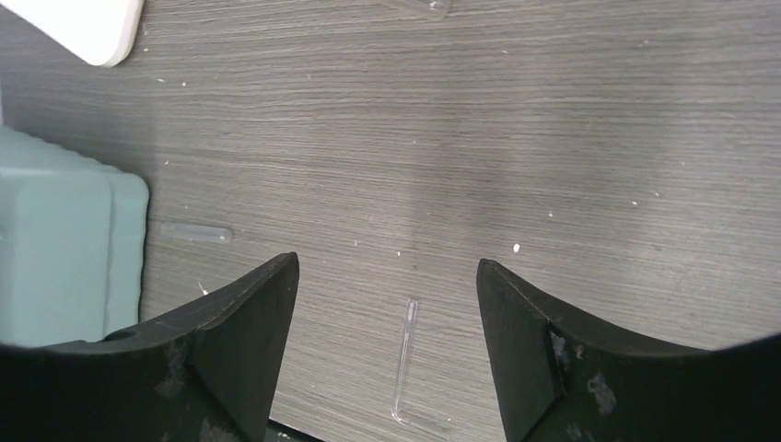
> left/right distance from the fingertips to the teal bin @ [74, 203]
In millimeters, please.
245 mm left or so.
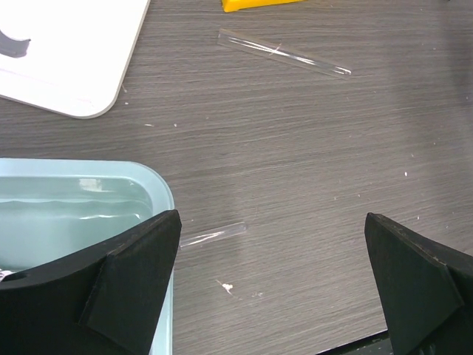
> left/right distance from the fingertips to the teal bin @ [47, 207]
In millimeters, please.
215 mm left or so.
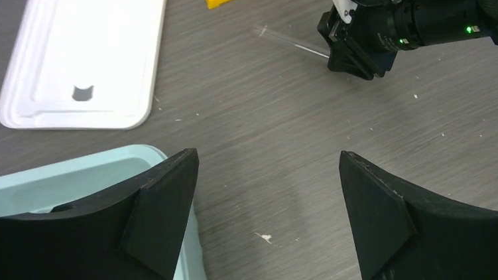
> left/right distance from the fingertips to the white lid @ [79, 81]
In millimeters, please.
280 mm left or so.
